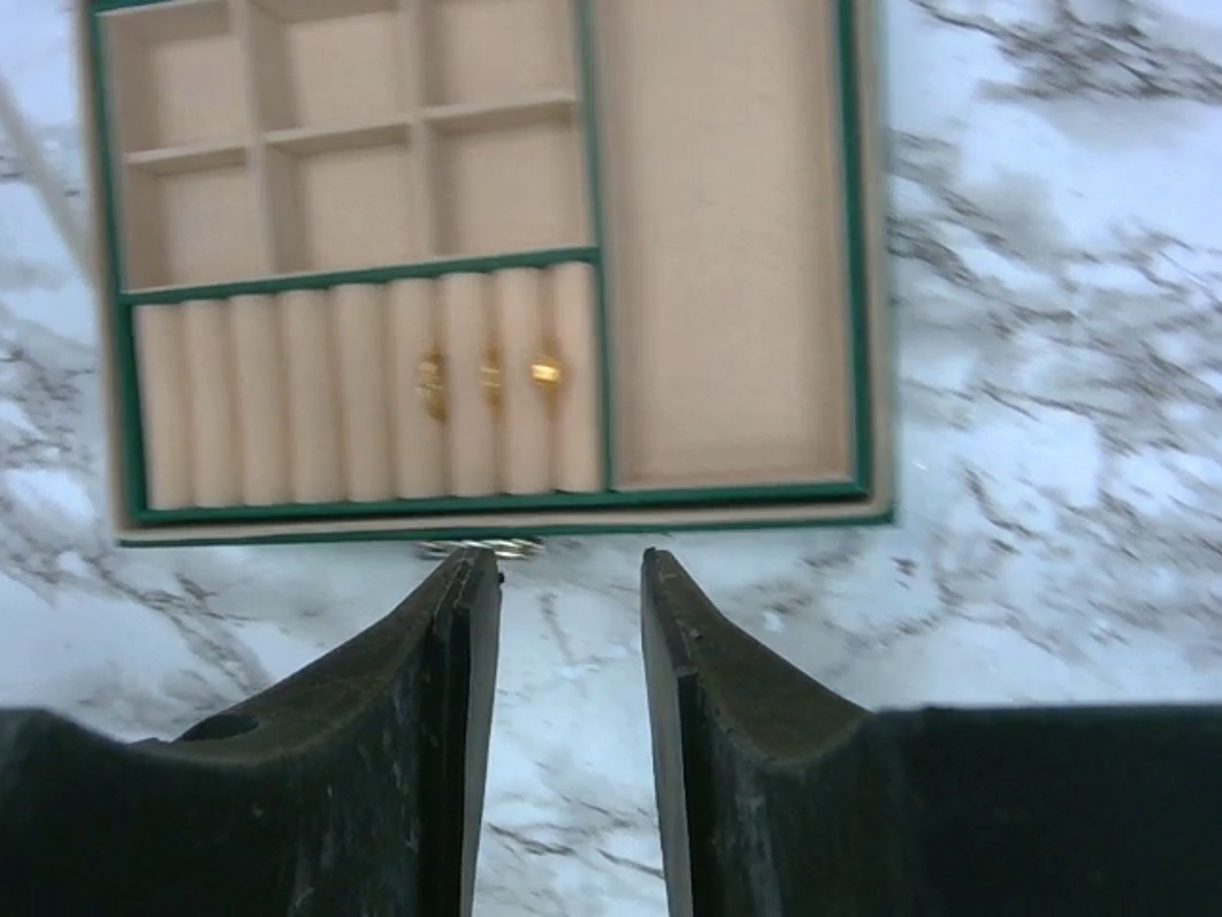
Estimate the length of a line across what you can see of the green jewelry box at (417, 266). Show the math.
Actual size ≈ 22.4 cm
Opposite edges: (97, 273), (883, 257)
Apparent size = sqrt((883 - 97)^2 + (273 - 257)^2) = 786 px
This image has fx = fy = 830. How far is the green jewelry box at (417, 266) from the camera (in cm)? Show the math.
Distance from the camera = focal length * actual size / apparent size = 830 * 22.4 / 786 = 23.7 cm
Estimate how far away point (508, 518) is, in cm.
22.8
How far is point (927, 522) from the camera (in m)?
0.266
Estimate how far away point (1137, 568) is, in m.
0.256
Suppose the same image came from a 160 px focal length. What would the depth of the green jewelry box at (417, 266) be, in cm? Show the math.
Distance from the camera = focal length * actual size / apparent size = 160 * 22.4 / 786 = 4.6 cm
